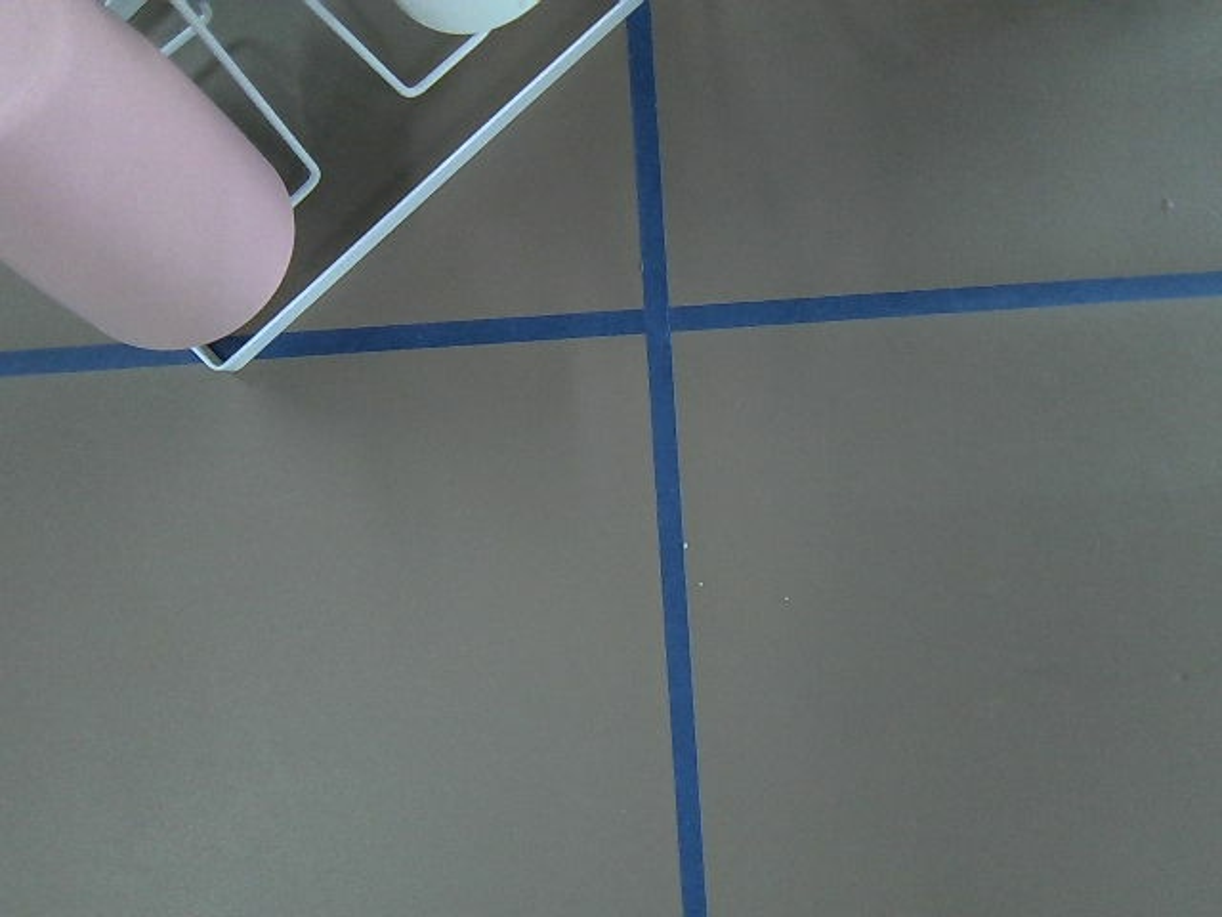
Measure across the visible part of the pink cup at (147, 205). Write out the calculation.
Physical size: about 8.9 cm
Edge pixels: (147, 41), (147, 346)
Apparent size = 346 - 41 = 305 px
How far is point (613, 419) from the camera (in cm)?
35.4
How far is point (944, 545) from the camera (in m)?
0.358
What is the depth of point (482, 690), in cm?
35.9
